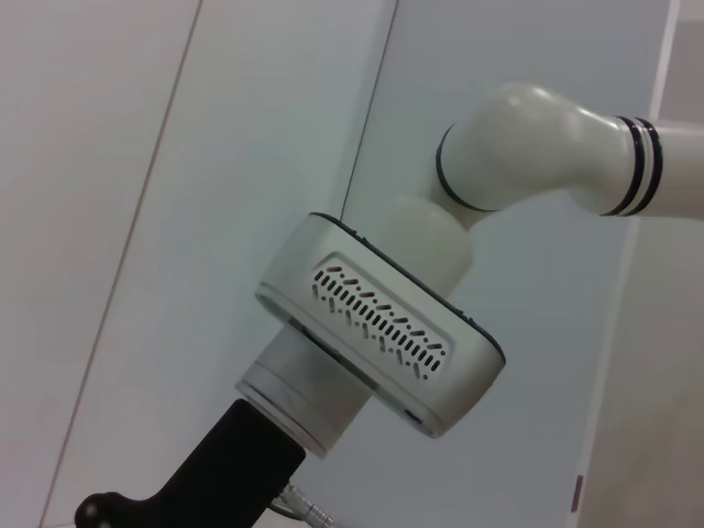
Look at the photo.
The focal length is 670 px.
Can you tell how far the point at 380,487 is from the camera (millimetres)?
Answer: Around 867 mm
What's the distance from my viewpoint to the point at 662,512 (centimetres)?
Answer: Around 157.1 cm
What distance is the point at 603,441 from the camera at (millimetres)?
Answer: Around 1644 mm
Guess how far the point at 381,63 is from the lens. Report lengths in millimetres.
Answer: Around 976 mm
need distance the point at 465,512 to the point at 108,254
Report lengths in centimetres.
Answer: Around 52.1 cm
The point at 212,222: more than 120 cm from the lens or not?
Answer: No
